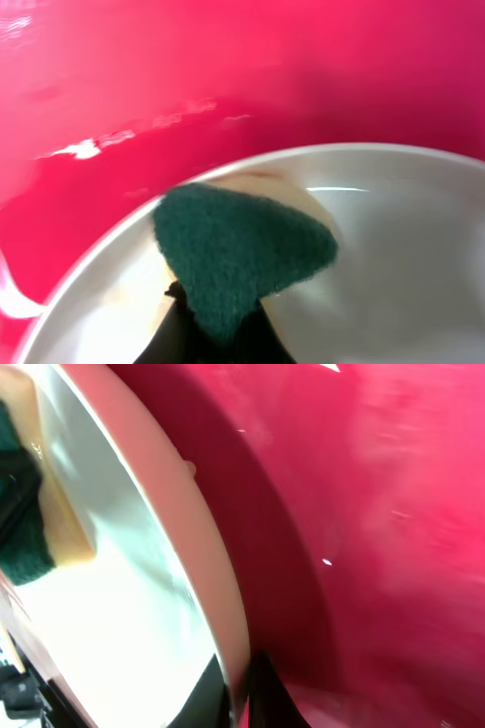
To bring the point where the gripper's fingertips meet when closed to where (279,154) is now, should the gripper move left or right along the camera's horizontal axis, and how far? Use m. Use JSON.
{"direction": "right", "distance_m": 0.019}

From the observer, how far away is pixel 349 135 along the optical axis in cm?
9.8

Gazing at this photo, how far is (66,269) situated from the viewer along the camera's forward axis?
0.094 metres

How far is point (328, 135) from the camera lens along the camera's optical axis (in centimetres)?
9.7

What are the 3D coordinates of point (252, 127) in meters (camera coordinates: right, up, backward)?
(0.003, 0.015, -0.095)

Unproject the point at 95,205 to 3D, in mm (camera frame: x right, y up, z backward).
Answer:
(-43, -7, -93)

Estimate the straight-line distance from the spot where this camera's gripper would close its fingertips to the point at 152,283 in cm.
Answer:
1.9

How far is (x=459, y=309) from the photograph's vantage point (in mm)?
109

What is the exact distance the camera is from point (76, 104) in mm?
89

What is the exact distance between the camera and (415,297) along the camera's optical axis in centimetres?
10.6

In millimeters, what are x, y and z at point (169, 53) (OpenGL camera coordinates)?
(-20, 36, -90)

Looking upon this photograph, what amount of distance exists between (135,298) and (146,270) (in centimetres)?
1.0

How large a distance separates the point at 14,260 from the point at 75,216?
0.023 metres

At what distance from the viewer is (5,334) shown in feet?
0.312

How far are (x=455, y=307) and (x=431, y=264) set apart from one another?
18 millimetres

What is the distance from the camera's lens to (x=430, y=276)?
0.348ft

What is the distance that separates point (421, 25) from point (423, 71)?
0.041 feet

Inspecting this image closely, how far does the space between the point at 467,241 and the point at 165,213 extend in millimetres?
92

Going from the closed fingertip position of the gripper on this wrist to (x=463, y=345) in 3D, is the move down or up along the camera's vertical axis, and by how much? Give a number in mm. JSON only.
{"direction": "down", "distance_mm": 19}

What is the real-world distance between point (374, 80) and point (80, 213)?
0.093 metres

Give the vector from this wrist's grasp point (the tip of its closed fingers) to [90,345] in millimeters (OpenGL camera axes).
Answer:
(-39, -17, -4)

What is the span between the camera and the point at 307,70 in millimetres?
94
